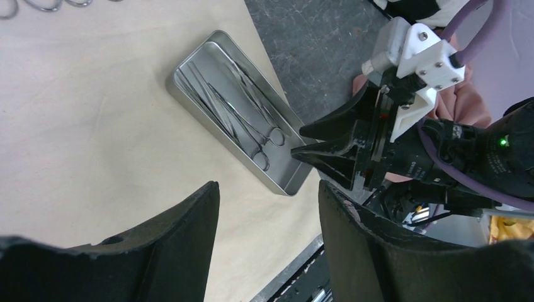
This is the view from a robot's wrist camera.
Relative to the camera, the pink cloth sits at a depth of 568 millimetres.
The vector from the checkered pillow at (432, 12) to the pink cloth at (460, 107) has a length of 210 millimetres.
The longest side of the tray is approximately 203 millimetres.
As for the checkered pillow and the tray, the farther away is the checkered pillow.
